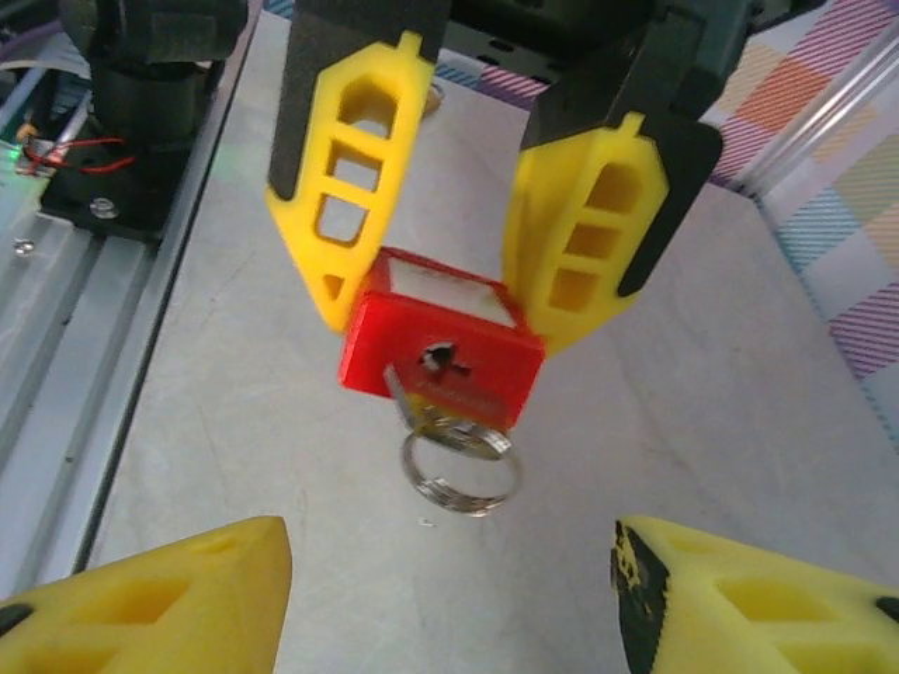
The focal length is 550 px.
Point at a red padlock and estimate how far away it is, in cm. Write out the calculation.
Pixel: (447, 323)
Opposite edges: (354, 312), (538, 369)
Size in pixels = sqrt((538 - 354)^2 + (369 - 312)^2) = 193 px
Physical size ≈ 3.8 cm
Depth = focal length * physical size / size in pixels = 550 * 3.8 / 193 = 10.8 cm
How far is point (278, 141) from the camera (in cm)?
10.2
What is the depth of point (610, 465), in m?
0.402
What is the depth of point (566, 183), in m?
0.117
